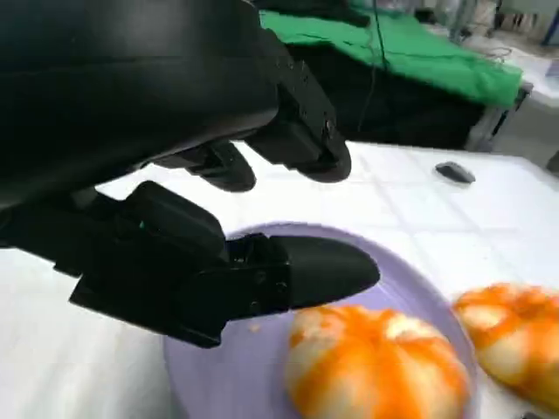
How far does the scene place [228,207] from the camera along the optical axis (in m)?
0.356

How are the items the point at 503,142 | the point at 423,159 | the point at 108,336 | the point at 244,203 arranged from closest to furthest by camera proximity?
the point at 108,336
the point at 244,203
the point at 423,159
the point at 503,142

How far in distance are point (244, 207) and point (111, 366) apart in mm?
194

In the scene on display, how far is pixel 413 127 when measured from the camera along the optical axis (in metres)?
0.790

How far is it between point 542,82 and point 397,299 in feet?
3.026

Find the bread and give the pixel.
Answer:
(375, 366)

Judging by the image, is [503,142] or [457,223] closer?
[457,223]

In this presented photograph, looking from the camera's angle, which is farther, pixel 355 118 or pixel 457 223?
pixel 355 118

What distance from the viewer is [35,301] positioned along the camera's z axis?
0.231 meters

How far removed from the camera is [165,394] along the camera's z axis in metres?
0.198

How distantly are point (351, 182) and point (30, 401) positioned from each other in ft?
1.207

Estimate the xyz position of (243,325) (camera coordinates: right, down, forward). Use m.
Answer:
(-0.028, 0.079, 0.237)

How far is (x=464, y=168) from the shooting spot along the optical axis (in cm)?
54.2

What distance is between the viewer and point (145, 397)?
19.6cm

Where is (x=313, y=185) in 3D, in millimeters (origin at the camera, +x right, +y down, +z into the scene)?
(35, -31, 419)

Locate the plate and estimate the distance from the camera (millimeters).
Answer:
[218, 384], 199 millimeters

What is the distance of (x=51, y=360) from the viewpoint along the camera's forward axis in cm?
20.2

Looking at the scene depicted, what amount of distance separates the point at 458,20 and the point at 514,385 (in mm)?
1377

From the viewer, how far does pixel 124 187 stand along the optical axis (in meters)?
0.354
